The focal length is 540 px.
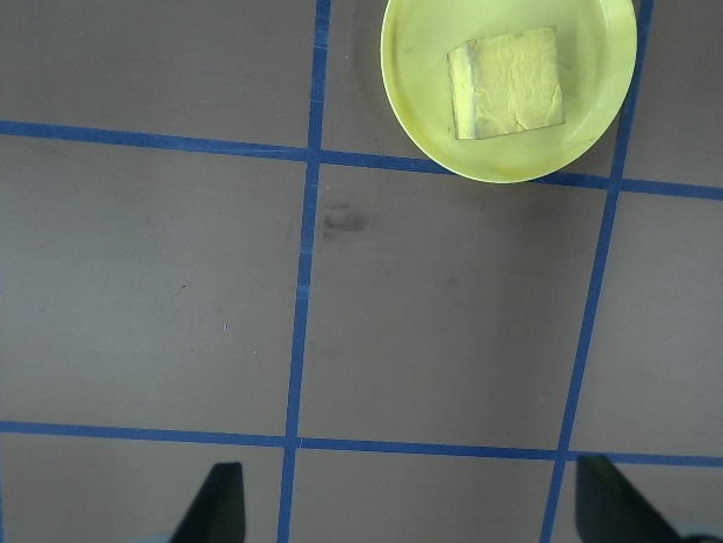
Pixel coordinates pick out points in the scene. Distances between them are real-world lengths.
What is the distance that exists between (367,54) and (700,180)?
0.920ft

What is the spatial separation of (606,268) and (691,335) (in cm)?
10.1

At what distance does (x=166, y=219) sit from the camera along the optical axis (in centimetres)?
41.1

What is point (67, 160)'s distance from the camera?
39.7 centimetres

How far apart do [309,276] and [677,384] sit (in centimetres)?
33.2

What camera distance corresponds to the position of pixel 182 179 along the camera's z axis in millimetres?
405

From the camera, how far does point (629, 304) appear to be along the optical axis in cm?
44.9

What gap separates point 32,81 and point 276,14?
179mm

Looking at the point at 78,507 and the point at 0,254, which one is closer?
the point at 0,254

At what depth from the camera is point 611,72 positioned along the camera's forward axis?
1.291 ft

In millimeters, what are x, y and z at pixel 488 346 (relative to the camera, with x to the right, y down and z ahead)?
(105, 62, 450)

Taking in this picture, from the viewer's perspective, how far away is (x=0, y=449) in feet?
1.465

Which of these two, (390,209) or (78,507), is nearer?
(390,209)

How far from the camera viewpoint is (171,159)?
401 millimetres

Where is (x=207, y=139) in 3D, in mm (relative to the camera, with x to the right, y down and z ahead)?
(-113, -97, 399)

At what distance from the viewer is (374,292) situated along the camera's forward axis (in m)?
0.434

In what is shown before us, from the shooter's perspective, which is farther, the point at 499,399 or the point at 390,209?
the point at 499,399

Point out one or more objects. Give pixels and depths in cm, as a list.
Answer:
- yellow plate (420, 57): 39.2 cm
- yellow block (506, 84): 34.4 cm
